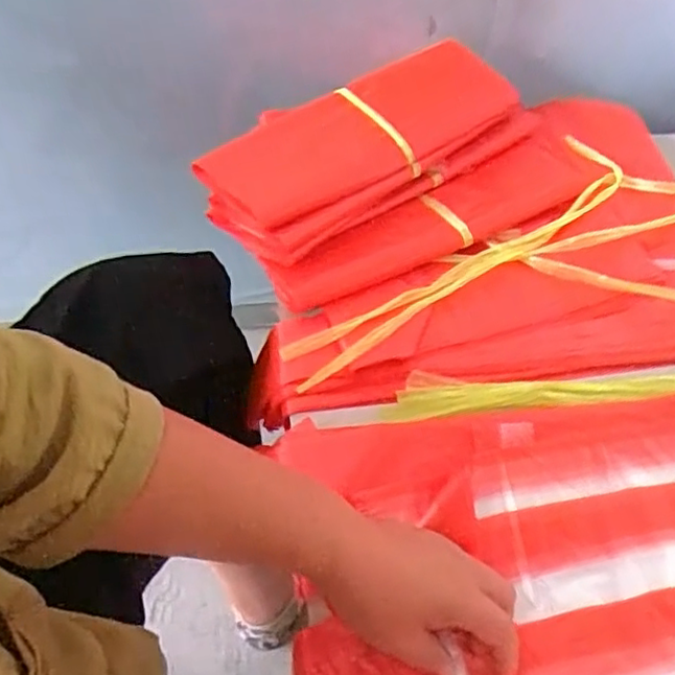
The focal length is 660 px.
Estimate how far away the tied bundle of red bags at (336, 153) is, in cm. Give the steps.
Edges: (211, 221), (496, 70)
Real size ≈ 33.2 cm
Size in pixels = √((496 − 211)² + (221 − 70)²) = 323 px
Depth = focal length × real size / size in pixels = 660 × 33.2 / 323 = 67.8 cm
